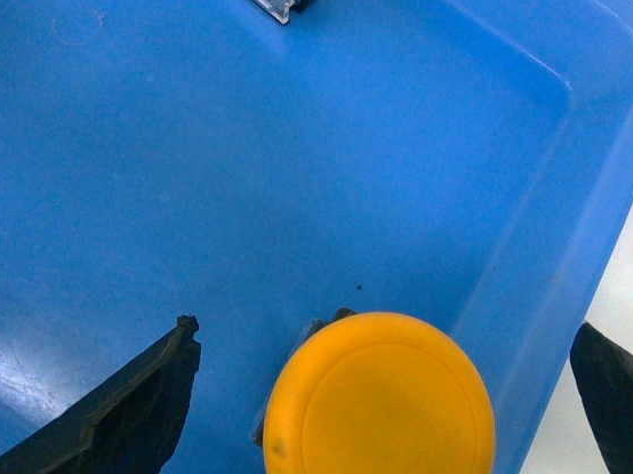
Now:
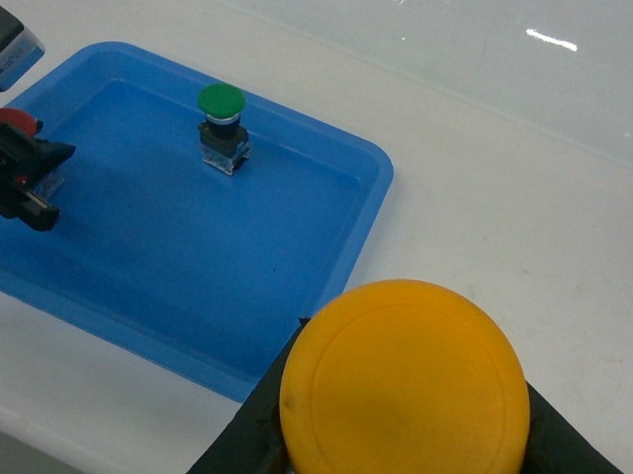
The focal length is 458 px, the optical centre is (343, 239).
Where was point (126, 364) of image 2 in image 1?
out of view
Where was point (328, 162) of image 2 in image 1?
[504, 32]
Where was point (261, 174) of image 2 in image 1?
[352, 32]
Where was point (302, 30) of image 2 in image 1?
out of view
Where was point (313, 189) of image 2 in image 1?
[465, 89]
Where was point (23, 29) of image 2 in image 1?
moved
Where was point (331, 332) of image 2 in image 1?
moved
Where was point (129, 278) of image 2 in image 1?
out of view
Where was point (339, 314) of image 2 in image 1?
moved
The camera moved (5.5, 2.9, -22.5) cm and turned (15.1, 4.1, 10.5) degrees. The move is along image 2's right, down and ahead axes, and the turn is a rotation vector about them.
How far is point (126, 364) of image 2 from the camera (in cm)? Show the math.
Same point in image 1: out of view, so can't triangulate
Depth by eye ≈ 31.0 cm
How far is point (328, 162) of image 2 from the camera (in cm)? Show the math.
Same point in image 1: (504, 32)
Lens distortion: small
With the camera's turn undone = (504, 32) rotated by (-15.1, -4.1, -10.5) degrees = (431, 147)
Parallax in x = 431 - 328 = 103 px
Pixels from centre = 431 - 343 = 88 px
Depth = (focal length × move right - pixels from centre × move ahead) / parallax = (458 × 5.5 - 88 × (-22.5)) / 103 = (2519 - (-1980)) / 103 = 4499 / 103 = 43.7 cm
